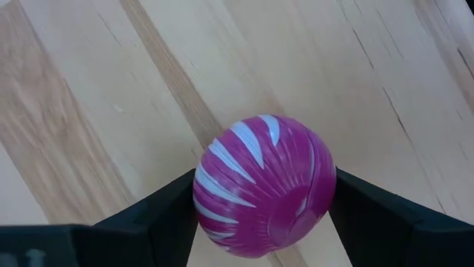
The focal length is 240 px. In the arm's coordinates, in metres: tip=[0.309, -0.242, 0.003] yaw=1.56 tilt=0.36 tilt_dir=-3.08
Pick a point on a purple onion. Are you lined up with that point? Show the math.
Purple onion: at (264, 184)
Going straight down, the gripper lands at: (261, 177)
Error right in the picture ≈ -0.001 m
Error up in the picture ≈ 0.003 m
Picture right, in the arm's axes = (cos(yaw), sin(yaw)) = (cos(1.56), sin(1.56)) = (0.011, 1.000)
Picture up, in the arm's axes = (-sin(yaw), cos(yaw)) = (-1.000, 0.011)
Move = error right × picture right + error up × picture up = -0.001 × (0.011, 1.000) + 0.003 × (-1.000, 0.011) = (-0.003, -0.001) m
Goal = tip + move = (0.309, -0.242) + (-0.003, -0.001) = (0.306, -0.243) m
Distance to move = √((-0.003)² + (-0.001)²) = 0.003 m
Lined up (within 0.02 m)? 0.003 < 0.02, so yes
